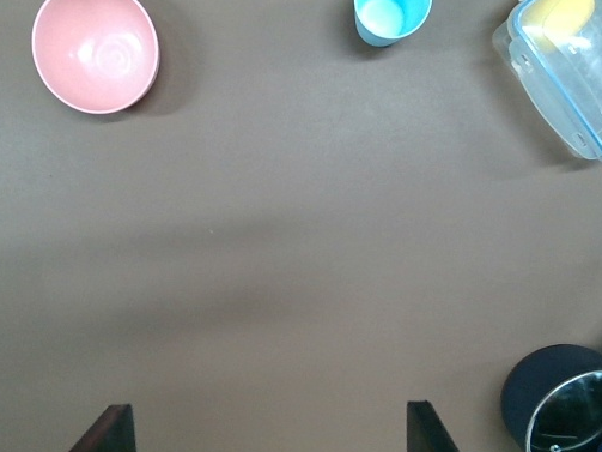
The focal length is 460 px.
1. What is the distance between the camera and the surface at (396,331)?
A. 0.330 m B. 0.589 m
B
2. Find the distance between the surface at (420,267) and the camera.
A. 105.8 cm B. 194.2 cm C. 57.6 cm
C
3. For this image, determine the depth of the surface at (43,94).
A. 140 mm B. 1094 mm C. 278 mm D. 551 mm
D
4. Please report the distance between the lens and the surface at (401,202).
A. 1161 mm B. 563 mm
B
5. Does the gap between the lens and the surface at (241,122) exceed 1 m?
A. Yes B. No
B
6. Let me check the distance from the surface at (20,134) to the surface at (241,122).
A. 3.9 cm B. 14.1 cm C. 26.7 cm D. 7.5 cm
C
